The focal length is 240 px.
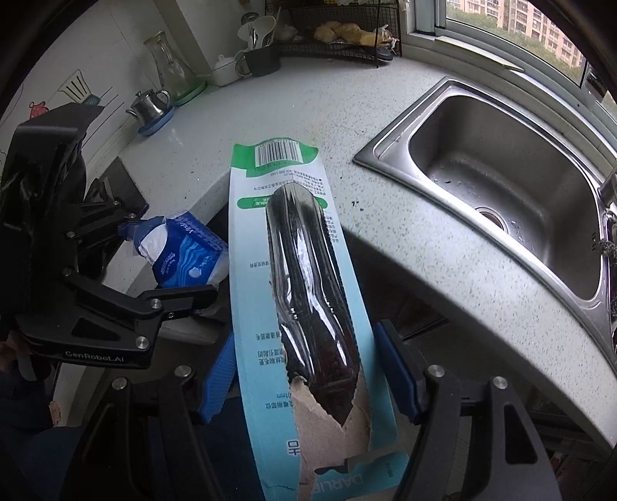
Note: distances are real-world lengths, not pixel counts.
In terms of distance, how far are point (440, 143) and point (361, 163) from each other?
0.992ft

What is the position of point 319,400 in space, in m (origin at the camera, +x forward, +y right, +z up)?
(0.087, 0.003, -0.061)

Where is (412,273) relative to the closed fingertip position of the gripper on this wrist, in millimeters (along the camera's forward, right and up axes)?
(72, 92, 25)

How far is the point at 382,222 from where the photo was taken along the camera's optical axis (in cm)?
22.4

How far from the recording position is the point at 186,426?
0.047 metres

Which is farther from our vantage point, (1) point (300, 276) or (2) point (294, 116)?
(2) point (294, 116)

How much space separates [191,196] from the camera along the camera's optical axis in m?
0.294

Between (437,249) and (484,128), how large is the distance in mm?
418

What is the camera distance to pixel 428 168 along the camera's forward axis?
43.1cm

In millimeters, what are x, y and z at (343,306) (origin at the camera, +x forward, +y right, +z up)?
(109, 15, -22)

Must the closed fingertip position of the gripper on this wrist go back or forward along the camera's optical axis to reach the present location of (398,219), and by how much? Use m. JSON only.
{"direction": "forward", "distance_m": 0.093}

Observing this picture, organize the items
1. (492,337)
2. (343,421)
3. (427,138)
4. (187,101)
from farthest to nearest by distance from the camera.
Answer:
(187,101) > (427,138) > (492,337) > (343,421)

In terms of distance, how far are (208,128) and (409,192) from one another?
0.382 metres

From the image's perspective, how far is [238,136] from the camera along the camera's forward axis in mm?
329

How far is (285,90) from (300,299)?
451 mm

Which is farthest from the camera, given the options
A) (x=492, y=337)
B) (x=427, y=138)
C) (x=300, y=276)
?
(x=427, y=138)

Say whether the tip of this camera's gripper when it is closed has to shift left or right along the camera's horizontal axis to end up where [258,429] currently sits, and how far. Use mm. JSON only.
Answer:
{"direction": "left", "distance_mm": 24}

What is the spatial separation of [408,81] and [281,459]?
567 millimetres

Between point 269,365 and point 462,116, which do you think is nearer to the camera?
point 269,365

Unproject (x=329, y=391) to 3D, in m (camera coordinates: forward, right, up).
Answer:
(0.090, 0.008, -0.057)

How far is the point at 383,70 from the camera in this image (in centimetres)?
37.1

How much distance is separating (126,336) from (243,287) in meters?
0.068

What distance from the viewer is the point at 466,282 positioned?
0.185 m

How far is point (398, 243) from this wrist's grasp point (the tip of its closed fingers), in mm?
129

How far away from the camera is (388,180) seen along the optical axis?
24.2cm

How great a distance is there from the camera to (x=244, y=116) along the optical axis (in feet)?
1.164

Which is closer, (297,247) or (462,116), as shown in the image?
(297,247)
